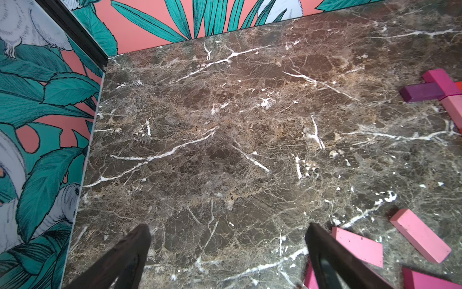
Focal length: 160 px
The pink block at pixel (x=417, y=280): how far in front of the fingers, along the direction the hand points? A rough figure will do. 2 in
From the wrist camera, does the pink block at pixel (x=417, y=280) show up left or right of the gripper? right
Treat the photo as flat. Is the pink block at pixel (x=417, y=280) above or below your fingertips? below
